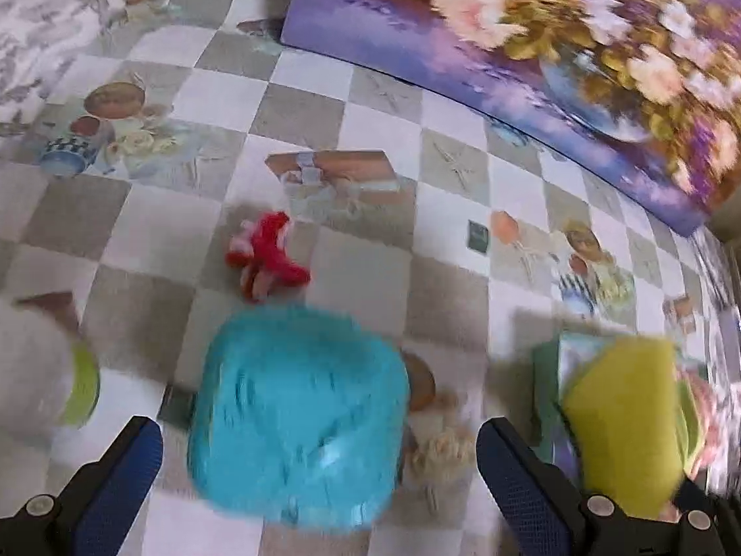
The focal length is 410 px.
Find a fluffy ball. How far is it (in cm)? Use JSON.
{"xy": [299, 417], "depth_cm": 14.3}
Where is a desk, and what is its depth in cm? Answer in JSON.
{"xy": [319, 121], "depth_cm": 29.0}
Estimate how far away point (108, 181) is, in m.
0.241
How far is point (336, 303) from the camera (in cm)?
25.2
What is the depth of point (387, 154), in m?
0.294
